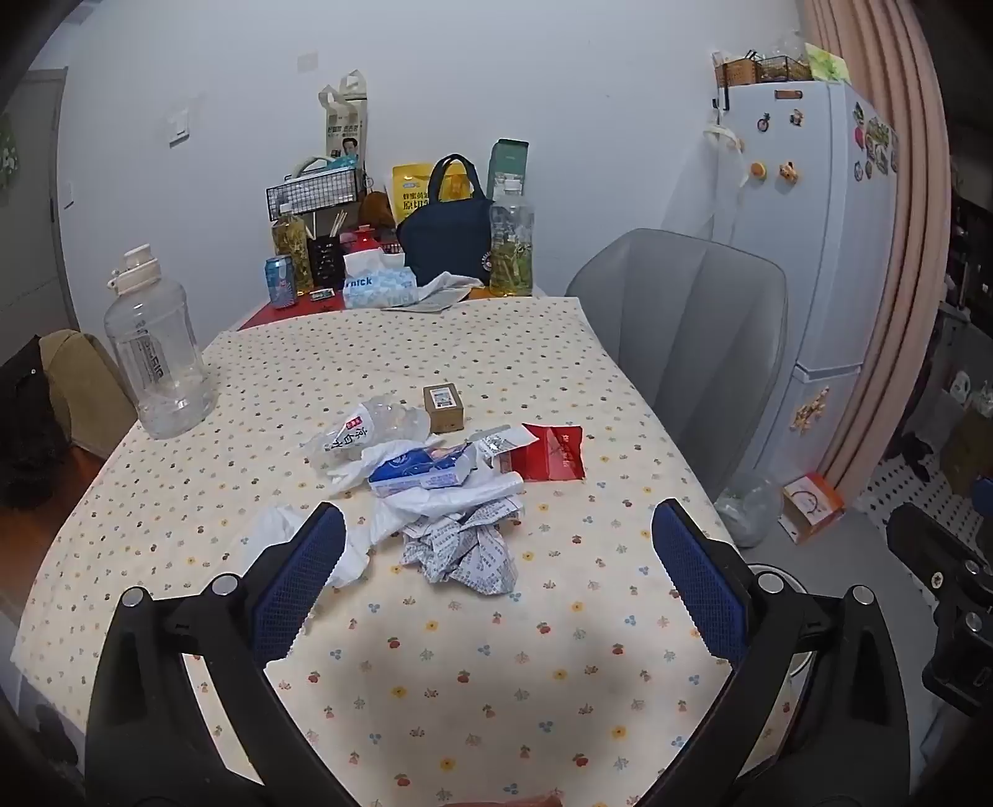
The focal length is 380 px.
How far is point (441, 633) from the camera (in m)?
0.191
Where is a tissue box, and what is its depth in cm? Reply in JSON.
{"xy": [373, 286], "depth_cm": 64.2}
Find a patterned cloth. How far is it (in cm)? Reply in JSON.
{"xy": [435, 683], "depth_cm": 16.3}
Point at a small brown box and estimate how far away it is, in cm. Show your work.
Location: (444, 407)
Edges: (439, 384), (449, 432)
Span in pixels = sqrt((449 - 439)^2 + (432 - 384)^2) = 49 px
Physical span: about 4.9 cm
Distance = focal length * physical span / span in pixels = 380 * 4.9 / 49 = 38.0 cm
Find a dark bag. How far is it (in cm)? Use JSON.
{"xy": [450, 236], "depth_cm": 72.6}
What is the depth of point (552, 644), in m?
0.186
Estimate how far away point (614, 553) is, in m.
0.240
